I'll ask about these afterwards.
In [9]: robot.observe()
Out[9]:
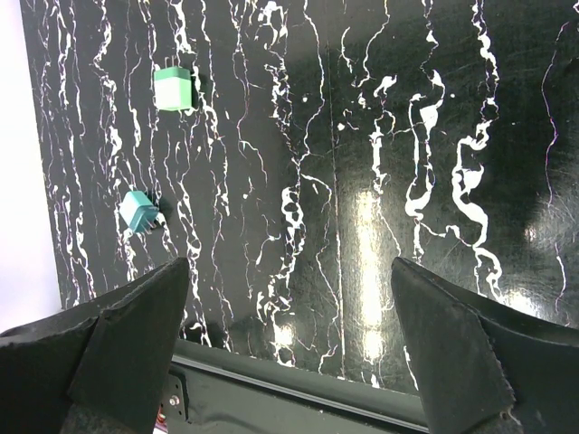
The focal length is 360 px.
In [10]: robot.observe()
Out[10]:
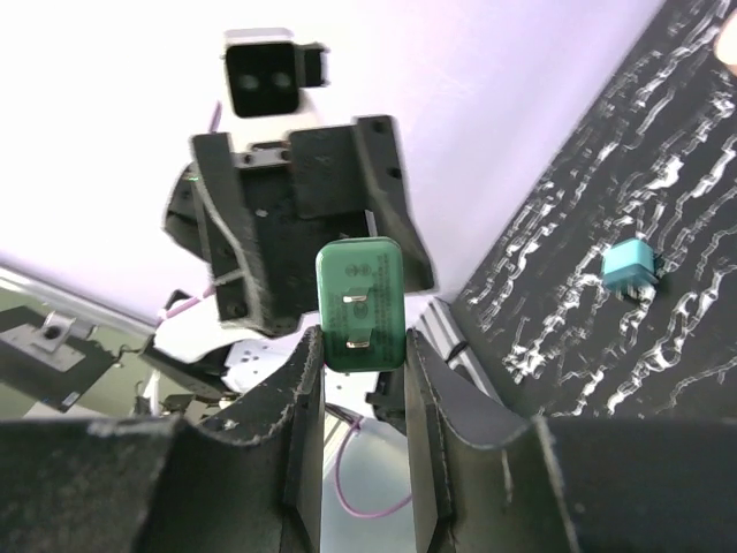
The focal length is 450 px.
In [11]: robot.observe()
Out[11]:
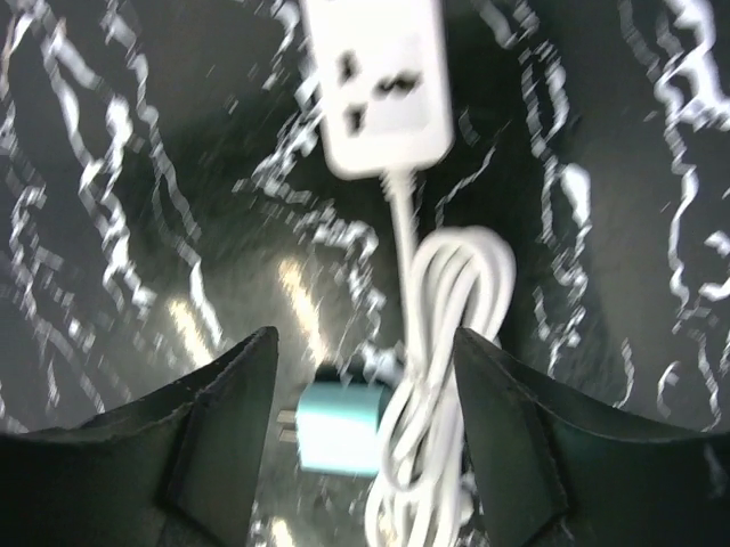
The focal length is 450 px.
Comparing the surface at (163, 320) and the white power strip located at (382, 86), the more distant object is the surface at (163, 320).
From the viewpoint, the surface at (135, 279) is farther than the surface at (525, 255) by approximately 45 mm.
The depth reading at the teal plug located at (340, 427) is 221 mm.
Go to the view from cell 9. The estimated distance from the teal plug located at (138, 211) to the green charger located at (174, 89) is 168 mm.
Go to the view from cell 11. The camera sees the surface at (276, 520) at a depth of 290 mm.
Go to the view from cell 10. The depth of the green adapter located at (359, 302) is 136 mm.
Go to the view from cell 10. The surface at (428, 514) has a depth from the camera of 80 mm.
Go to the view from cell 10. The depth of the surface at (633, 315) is 446 mm.
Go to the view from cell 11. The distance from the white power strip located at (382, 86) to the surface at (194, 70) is 104 mm.
